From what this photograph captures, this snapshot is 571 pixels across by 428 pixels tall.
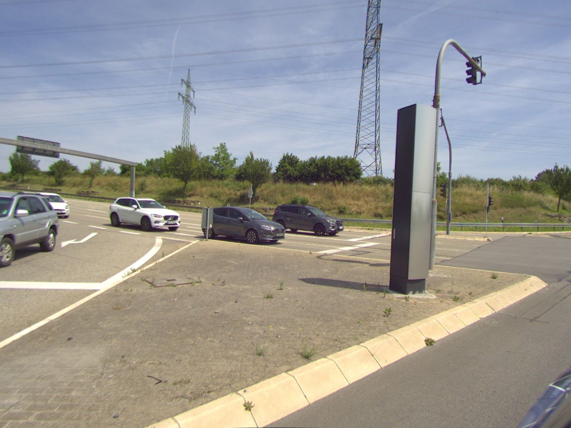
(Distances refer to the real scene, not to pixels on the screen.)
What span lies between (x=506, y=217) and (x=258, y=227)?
33.7 meters

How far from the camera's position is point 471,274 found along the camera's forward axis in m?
7.81

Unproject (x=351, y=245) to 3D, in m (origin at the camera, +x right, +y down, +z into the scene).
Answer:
(2.77, 1.28, 14.96)

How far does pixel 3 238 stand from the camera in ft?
26.2

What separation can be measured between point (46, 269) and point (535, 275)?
38.0 ft

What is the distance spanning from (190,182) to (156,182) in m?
6.85

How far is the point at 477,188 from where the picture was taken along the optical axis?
45099 mm

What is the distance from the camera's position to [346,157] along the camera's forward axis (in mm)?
46961

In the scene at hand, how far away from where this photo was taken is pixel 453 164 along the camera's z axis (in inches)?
881

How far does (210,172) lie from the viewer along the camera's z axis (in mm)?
55546

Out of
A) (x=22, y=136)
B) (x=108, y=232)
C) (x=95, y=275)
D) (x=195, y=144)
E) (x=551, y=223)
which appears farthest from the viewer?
(x=195, y=144)

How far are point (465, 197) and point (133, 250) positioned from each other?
126 feet

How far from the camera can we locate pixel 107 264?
876 centimetres

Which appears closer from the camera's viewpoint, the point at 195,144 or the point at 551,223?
the point at 551,223

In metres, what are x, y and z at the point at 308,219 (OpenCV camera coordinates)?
(1.32, 0.30, 20.39)

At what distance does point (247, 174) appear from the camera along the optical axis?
45757 millimetres

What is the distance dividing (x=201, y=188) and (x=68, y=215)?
1133 inches

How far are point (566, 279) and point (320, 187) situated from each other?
37.4 m

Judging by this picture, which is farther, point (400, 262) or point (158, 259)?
point (158, 259)

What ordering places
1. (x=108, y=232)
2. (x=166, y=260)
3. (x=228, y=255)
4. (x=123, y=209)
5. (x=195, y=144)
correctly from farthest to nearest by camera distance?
(x=195, y=144), (x=123, y=209), (x=108, y=232), (x=228, y=255), (x=166, y=260)

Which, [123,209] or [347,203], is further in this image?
[347,203]

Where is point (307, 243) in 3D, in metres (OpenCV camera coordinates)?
(0.92, 1.22, 15.13)

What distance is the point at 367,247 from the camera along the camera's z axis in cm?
1464
